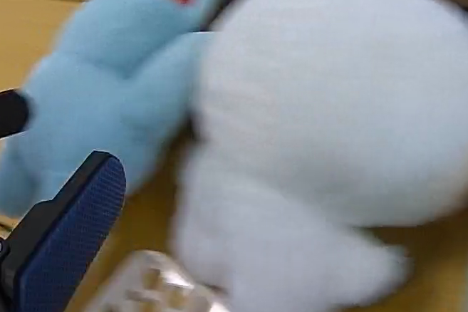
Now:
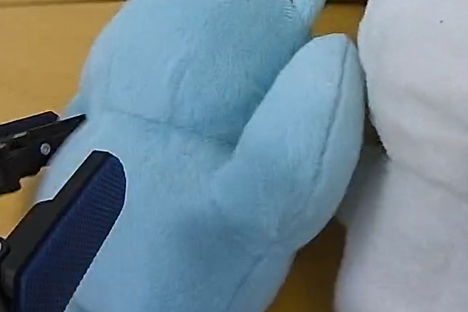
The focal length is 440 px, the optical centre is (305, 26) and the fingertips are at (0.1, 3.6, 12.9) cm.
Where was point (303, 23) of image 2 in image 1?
[190, 31]
